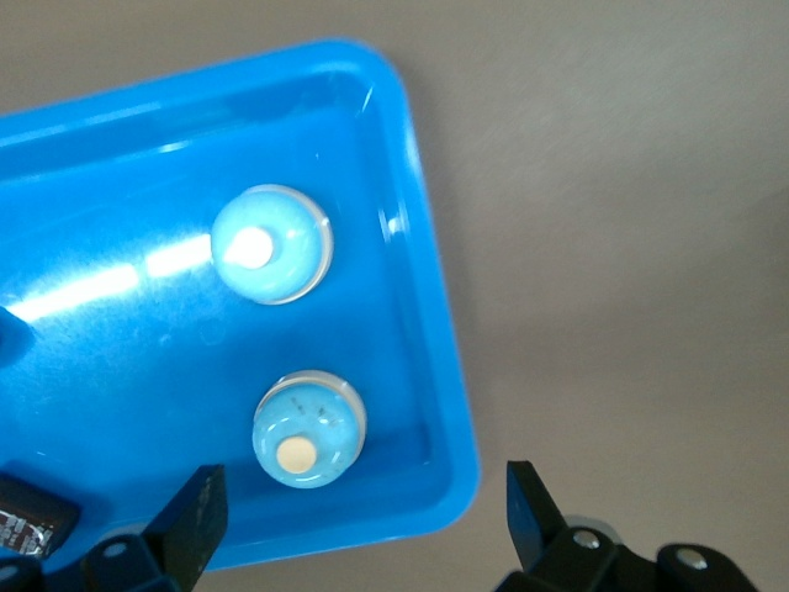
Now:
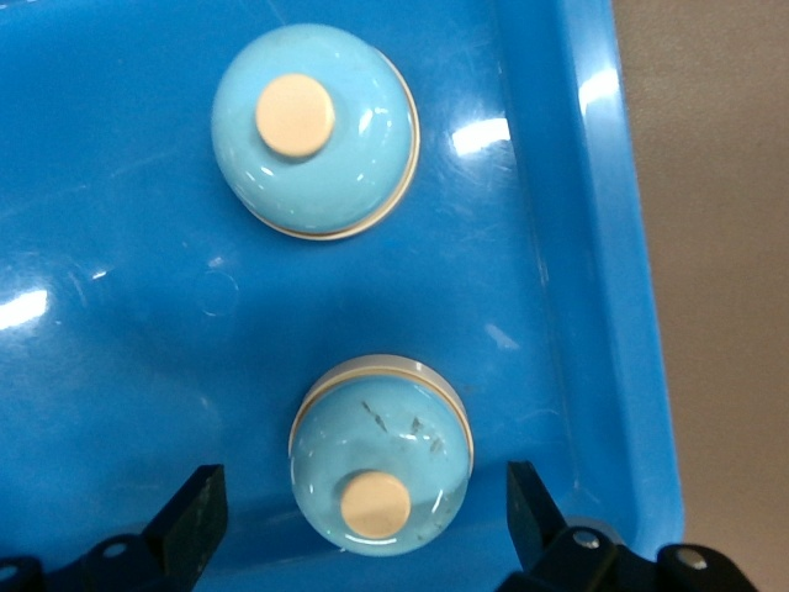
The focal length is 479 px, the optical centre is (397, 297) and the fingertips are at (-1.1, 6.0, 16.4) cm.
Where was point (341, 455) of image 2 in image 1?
[279, 428]
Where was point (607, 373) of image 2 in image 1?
[431, 381]
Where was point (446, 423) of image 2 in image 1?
[341, 410]
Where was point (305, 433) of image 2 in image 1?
[261, 416]
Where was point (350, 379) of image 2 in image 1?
[288, 385]
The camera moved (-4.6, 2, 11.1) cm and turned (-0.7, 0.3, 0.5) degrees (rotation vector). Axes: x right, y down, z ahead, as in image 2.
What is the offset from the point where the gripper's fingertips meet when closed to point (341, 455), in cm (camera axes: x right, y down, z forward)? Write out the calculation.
Same point in image 1: (279, 428)
Lens distortion: small
Without the rotation = (279, 428) rotated by (0.7, -0.3, -0.5) degrees = (278, 423)
Disparity in x = 278 - 341 = -63 px
Pixels from centre = 278 - 397 = -119 px
Depth = (focal length * move right - pixels from centre * move ahead) / disparity = (479 * (-4.6) - (-119) * 11.1) / (-63) = (-2203.4 - (-1320.9)) / (-63) = -882.5 / (-63) = 14.0 cm
Right of the camera = (x - centre x) * depth / focal length = (341 - 397) * 14.0 / 479 = -1.6 cm
Down from the camera = (y - centre y) * depth / focal length = (455 - 297) * 14.0 / 479 = 4.6 cm
Offset = (right, down, depth) - fingertips = (-1.6, 4.6, 14.0) - (-1.1, 6.0, 16.4) = (-0.5, -1.4, -2.4) cm
Between the fingers? maybe
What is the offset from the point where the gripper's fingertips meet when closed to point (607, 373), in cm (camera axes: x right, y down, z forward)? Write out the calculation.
Same point in image 1: (431, 381)
Lens distortion: small
Without the rotation = (431, 381) rotated by (0.7, -0.3, -0.5) degrees = (429, 375)
Disparity in x = 429 - 607 = -178 px
Pixels from centre = 429 - 397 = 32 px
Depth = (focal length * move right - pixels from centre * move ahead) / disparity = (479 * (-4.6) - 32 * 11.1) / (-178) = (-2203.4 - 355.2) / (-178) = -2558.6 / (-178) = 14.4 cm
Right of the camera = (x - centre x) * depth / focal length = (607 - 397) * 14.4 / 479 = 6.3 cm
Down from the camera = (y - centre y) * depth / focal length = (373 - 297) * 14.4 / 479 = 2.3 cm
Offset = (right, down, depth) - fingertips = (6.3, 2.3, 14.4) - (-1.1, 6.0, 16.4) = (7.4, -3.7, -2.0) cm
Between the fingers? no
